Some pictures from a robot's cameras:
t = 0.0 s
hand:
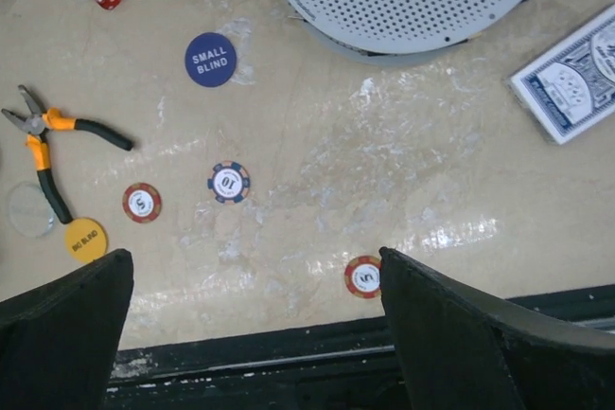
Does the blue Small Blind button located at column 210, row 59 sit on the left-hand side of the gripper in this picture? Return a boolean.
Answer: true
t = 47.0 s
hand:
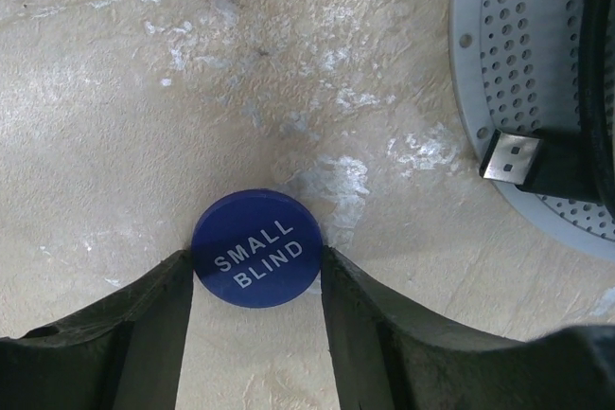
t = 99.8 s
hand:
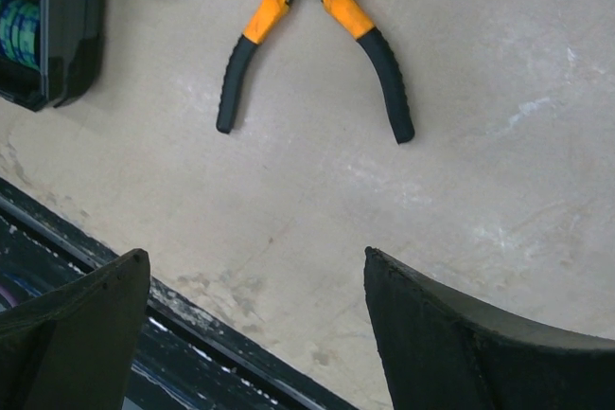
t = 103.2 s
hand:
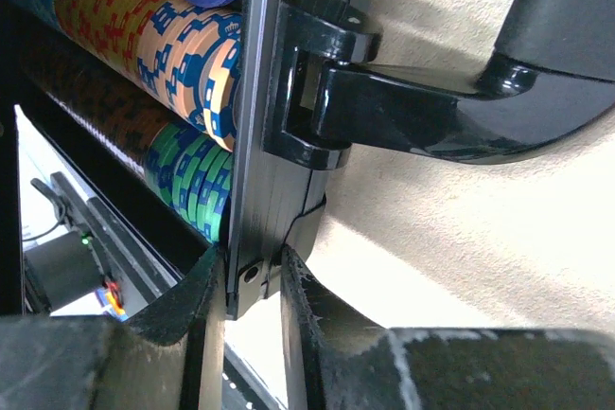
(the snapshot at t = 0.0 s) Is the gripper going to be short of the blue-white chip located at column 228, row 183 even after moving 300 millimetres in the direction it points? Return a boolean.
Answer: false
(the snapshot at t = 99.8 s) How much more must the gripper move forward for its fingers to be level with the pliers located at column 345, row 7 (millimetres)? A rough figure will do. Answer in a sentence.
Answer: The approach depth from the fingertips to the pliers located at column 345, row 7 is about 117 millimetres.
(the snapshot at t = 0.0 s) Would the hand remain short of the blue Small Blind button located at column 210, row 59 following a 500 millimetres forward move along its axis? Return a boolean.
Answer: false
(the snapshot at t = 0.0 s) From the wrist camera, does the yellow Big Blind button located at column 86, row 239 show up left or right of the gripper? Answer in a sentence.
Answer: Relative to my fingers, the yellow Big Blind button located at column 86, row 239 is on my left.
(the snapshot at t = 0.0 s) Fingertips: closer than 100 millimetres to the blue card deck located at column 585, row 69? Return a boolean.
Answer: false
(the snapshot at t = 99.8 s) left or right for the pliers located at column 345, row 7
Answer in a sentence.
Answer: Relative to the gripper, the pliers located at column 345, row 7 are on the right.
